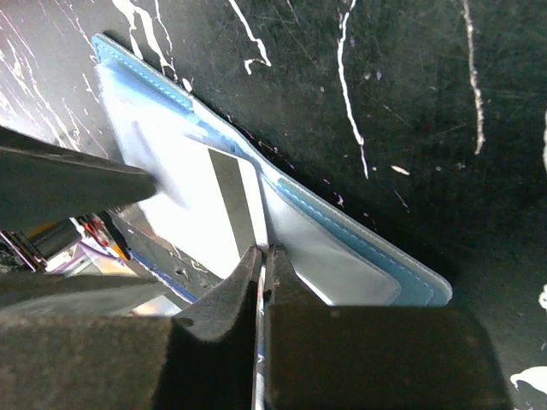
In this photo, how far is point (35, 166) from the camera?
13.8cm

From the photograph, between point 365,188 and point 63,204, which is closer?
point 365,188

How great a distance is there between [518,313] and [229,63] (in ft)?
0.333

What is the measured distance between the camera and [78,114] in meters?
0.231

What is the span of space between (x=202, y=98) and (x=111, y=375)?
11.0 cm

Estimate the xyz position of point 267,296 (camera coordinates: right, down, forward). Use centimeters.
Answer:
(-0.2, 2.3, 9.4)

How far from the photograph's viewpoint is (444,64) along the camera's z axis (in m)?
0.067

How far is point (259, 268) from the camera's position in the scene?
11.7 cm

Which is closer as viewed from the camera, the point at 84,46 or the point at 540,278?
the point at 540,278

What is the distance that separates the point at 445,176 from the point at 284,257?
6.0 centimetres

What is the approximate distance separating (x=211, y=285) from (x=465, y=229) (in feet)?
0.696

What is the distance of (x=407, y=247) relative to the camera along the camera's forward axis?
10.3 cm

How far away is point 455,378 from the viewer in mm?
29

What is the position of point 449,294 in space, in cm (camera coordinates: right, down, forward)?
(4.8, 2.4, 9.8)

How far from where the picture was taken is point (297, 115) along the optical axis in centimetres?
10.1

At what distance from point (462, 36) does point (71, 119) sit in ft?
0.821

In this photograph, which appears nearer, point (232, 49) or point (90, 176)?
point (232, 49)

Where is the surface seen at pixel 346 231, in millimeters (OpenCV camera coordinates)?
(22, 8, 112)

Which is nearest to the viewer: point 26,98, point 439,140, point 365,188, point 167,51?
point 439,140

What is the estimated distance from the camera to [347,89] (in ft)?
0.278

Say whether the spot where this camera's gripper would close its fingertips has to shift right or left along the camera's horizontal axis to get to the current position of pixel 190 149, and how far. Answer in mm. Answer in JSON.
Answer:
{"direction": "left", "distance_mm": 28}

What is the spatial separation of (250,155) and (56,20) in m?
0.123

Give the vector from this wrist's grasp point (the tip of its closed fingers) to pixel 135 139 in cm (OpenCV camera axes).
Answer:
(-5.7, -4.8, 1.5)

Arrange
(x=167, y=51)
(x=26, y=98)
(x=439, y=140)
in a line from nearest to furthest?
(x=439, y=140)
(x=167, y=51)
(x=26, y=98)

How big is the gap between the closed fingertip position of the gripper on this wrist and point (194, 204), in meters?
0.042

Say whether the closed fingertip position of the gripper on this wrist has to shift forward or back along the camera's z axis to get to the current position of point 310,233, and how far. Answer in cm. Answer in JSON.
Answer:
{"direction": "back", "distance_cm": 2.7}

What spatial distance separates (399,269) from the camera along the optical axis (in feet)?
0.345
